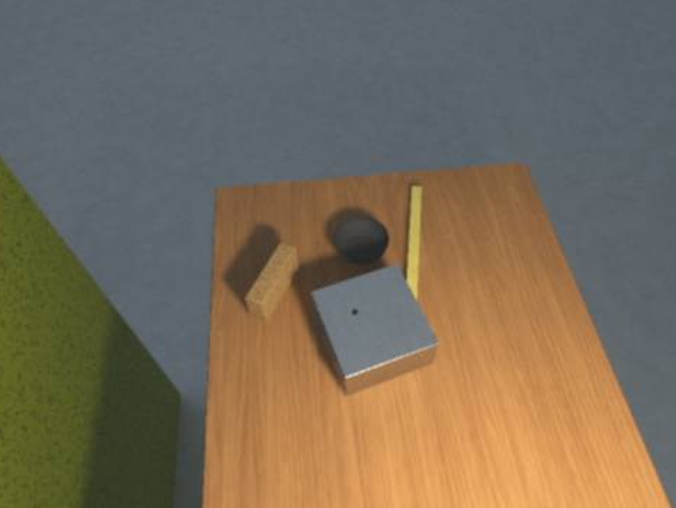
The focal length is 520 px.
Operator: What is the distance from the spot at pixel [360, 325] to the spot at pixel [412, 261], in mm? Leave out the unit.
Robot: 160
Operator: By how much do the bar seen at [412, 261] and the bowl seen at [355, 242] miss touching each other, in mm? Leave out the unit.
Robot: 31
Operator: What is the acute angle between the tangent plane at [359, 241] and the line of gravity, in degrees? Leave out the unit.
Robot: 88
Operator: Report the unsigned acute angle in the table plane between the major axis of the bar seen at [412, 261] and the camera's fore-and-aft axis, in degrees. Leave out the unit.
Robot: 9
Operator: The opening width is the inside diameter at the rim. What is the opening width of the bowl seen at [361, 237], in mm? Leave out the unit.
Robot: 81
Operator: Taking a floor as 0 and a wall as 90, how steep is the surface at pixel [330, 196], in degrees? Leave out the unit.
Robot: 0
